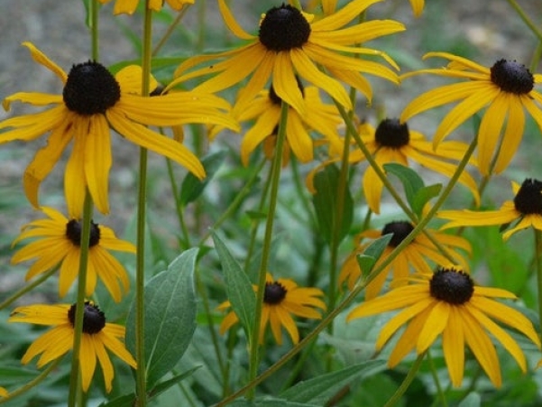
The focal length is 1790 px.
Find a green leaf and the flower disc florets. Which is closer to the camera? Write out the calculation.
Green leaf: pixel (166, 316), depth ≈ 56.1 cm
Flower disc florets: pixel (90, 89), depth ≈ 49.8 cm
Compare the depths: 49.8 < 56.1
Closer to the camera: flower disc florets
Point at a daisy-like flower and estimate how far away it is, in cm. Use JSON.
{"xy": [297, 55], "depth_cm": 53.3}
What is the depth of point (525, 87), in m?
0.562
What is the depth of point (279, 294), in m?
0.663
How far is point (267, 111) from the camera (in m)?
0.657
